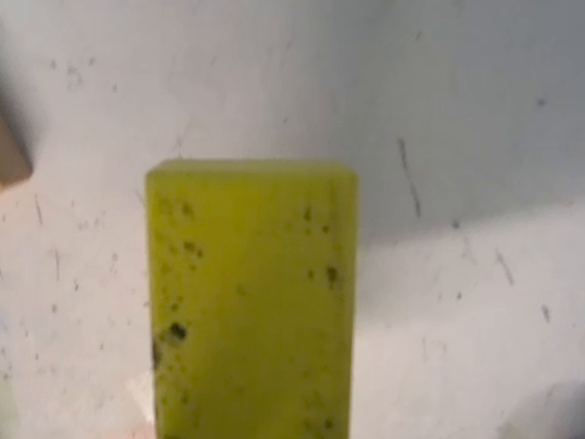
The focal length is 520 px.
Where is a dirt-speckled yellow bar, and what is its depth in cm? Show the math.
Position in the image: (249, 333)
Opposite edges: (154, 405), (350, 405)
Span in the image = 350 − 154 = 196 px
Actual span ≈ 2.7 cm
Depth = focal length × actual span ÷ span in the image = 520 × 2.7 ÷ 196 = 7.2 cm
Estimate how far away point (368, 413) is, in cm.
14.4
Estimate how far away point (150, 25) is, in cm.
13.0
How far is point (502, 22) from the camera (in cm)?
11.8
